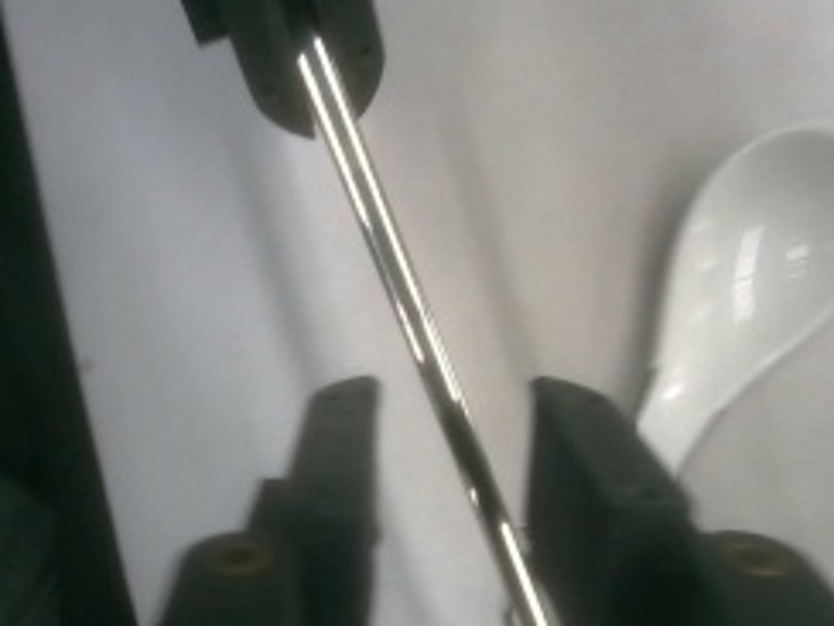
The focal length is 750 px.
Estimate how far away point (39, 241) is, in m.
0.177
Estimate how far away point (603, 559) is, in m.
0.073
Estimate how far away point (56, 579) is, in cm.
22.5
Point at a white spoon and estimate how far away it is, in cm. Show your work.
Pixel: (784, 227)
Opposite edges: (685, 223), (804, 341)
Size in the image = sqrt((804 - 685)^2 + (341 - 223)^2) = 168 px
True size ≈ 3.9 cm
Distance from the camera = focal length * true size / size in the image = 750 * 3.9 / 168 = 17.4 cm
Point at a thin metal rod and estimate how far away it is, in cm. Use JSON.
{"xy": [316, 66], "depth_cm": 12.0}
